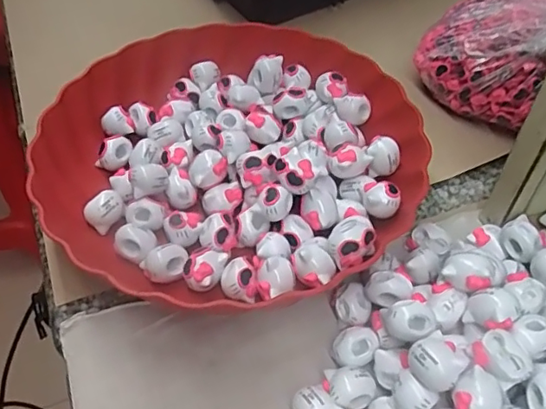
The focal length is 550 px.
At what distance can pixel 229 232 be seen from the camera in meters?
0.336

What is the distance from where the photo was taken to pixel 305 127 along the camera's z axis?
0.381m

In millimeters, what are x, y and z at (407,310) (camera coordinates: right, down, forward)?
(68, 54, 279)

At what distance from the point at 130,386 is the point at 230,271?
0.083 metres

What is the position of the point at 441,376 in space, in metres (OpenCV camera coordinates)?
(0.077, 0.079, 0.254)

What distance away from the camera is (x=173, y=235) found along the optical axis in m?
0.333

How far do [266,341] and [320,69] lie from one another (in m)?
0.209

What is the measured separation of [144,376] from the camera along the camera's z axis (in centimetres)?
30.4

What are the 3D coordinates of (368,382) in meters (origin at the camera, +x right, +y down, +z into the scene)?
(0.049, 0.092, 0.286)

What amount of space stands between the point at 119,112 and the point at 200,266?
0.141 metres

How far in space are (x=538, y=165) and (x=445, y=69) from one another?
138 millimetres

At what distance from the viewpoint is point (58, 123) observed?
36.6cm

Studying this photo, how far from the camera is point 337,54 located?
41.0 centimetres

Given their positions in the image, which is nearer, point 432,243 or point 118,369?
point 118,369

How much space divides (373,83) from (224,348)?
21.2 cm

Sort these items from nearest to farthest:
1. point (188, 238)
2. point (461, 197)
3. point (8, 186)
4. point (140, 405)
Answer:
1. point (140, 405)
2. point (188, 238)
3. point (461, 197)
4. point (8, 186)

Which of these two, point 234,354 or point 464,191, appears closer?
point 234,354

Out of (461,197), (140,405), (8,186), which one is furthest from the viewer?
(8,186)

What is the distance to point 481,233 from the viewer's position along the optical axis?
342 mm

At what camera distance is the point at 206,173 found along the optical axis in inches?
13.82

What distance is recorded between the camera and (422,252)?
327 millimetres

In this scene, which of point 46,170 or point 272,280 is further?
point 46,170

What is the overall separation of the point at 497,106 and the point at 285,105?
0.160m
